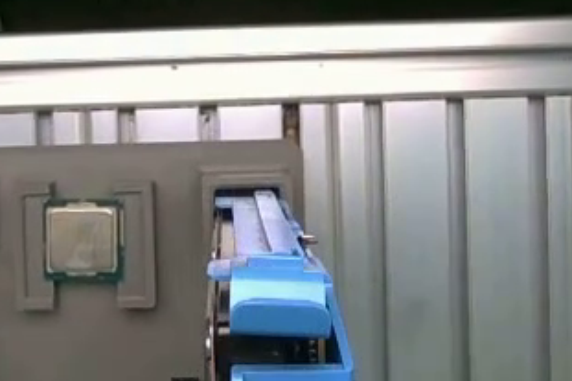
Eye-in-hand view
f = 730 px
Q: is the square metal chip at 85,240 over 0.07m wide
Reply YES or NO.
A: NO.
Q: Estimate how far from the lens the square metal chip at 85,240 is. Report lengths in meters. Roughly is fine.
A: 0.33
